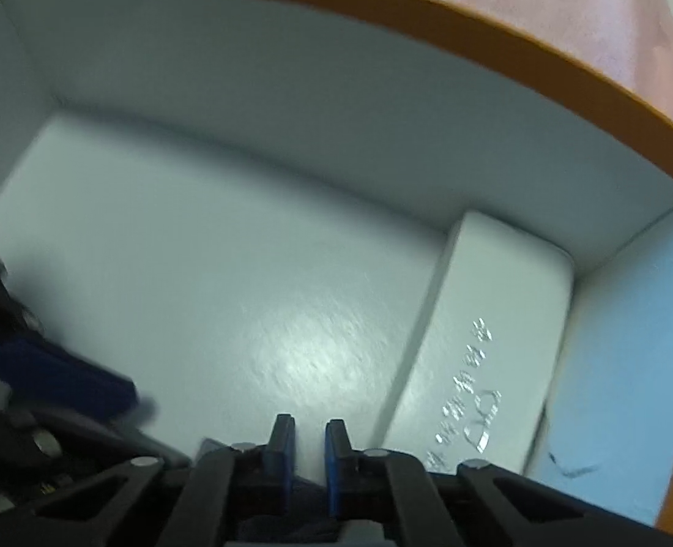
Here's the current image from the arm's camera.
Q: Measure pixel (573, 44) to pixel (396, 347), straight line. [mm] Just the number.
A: 177
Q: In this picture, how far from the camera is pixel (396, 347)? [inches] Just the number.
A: 6.9
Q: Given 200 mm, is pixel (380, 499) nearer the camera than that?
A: yep
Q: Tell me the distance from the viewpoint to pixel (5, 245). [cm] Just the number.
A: 18.5
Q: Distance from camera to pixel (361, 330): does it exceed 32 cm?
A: nope
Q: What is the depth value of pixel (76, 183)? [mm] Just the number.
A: 196
